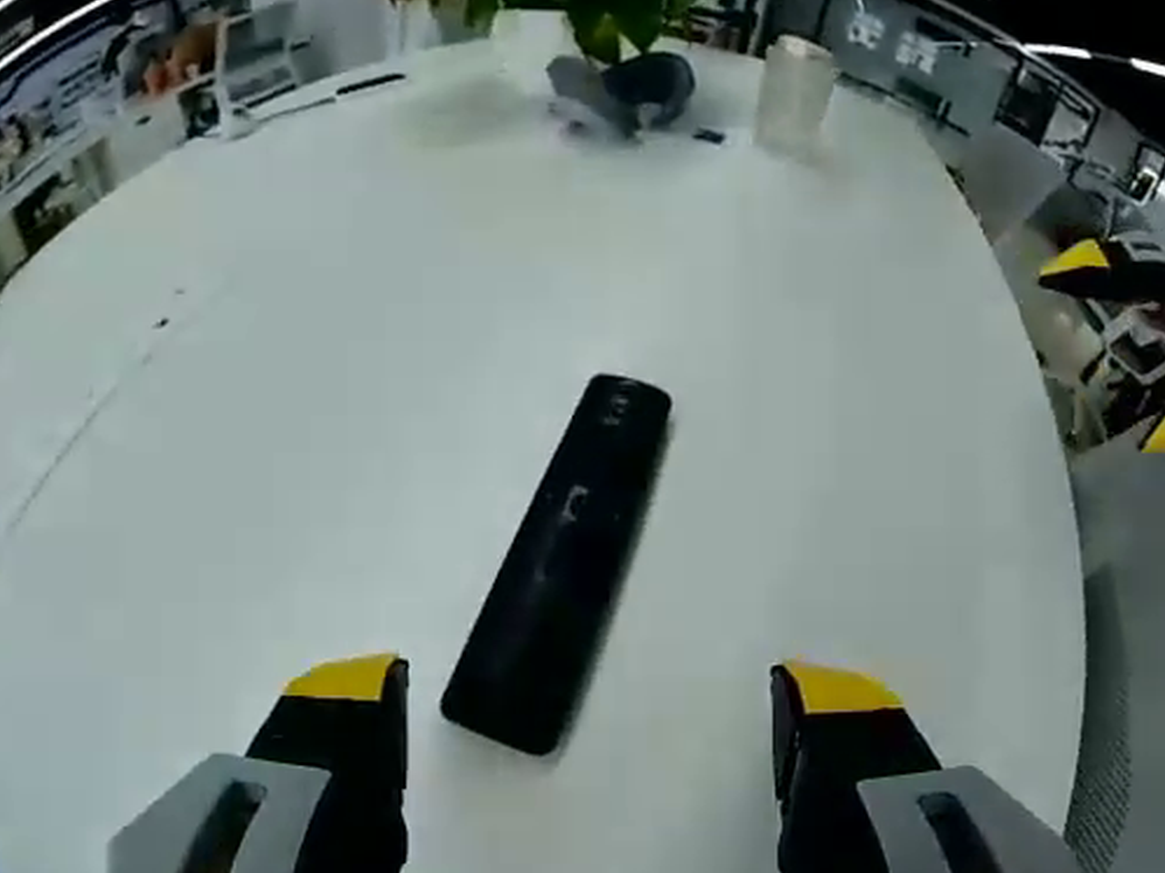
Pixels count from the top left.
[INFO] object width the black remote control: 39mm
